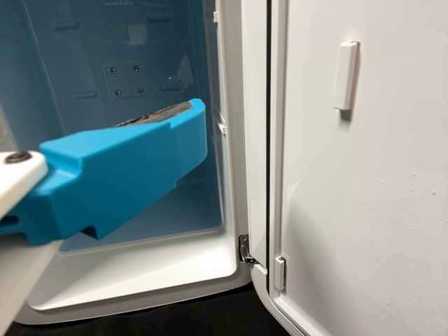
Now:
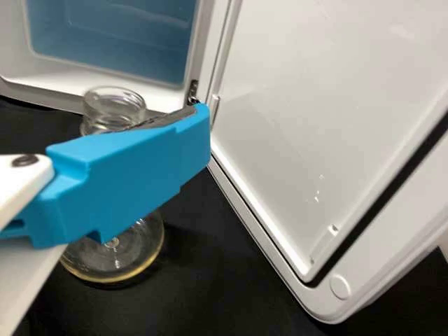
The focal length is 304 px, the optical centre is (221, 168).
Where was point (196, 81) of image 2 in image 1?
[245, 235]
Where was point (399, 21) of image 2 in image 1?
out of view
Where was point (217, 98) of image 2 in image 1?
[281, 260]
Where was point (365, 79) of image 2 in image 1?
out of view
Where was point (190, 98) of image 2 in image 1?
[244, 257]
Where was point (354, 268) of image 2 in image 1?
out of view
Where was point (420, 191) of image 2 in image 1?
out of view
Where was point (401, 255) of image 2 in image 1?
out of view
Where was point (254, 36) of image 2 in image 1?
[316, 199]
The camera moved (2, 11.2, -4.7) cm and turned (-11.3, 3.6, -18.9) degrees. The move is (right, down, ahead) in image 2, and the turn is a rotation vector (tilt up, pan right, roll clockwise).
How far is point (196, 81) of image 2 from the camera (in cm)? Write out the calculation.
In image 1: (245, 235)
Lens distortion: small
Corrected for the turn = (245, 235) rotated by (11.3, -3.6, 18.9) degrees = (213, 176)
Shift in y = 176 - 81 = 95 px
Pixels from centre = 176 - 168 = 8 px
Depth = (focal length * move down - pixels from centre * move ahead) / shift = (304 * 11.2 - 8 * (-4.7)) / 95 = (3404.8 - (-37.6)) / 95 = 3442.4 / 95 = 36.2 cm
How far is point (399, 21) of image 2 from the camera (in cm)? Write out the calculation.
In image 1: out of view, so can't triangulate
Depth by eye ≈ 16.2 cm
